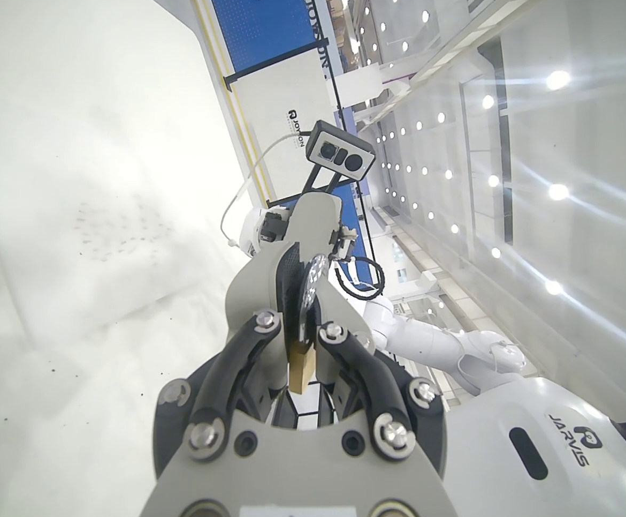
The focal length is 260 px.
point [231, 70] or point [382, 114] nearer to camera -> point [231, 70]
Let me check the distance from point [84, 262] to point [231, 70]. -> 338 cm
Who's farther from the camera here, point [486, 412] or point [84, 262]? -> point [486, 412]
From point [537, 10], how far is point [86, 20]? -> 906 cm
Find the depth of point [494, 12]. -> 561 cm
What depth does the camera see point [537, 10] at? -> 526 cm
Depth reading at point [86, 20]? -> 27 cm
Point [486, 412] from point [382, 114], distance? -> 1027 cm
